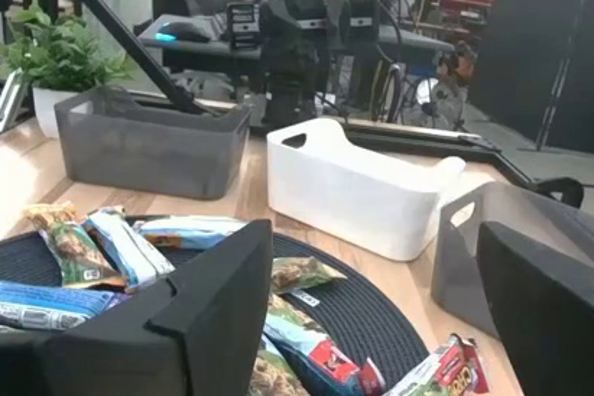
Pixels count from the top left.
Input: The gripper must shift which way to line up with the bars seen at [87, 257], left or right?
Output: left
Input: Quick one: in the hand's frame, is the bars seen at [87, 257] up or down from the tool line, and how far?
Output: down 14.2 cm
